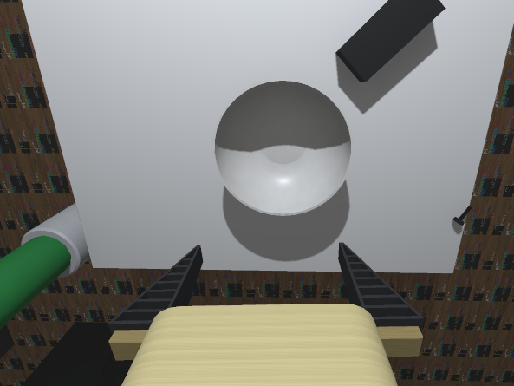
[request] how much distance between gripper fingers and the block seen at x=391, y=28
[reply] about 27.5 cm
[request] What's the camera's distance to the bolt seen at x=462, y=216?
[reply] about 40.7 cm
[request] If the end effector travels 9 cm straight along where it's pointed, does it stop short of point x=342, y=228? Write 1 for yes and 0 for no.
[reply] 1
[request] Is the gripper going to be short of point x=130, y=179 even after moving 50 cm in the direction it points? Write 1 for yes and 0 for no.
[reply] 0
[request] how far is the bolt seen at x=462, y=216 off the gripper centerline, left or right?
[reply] right: 26.6 cm
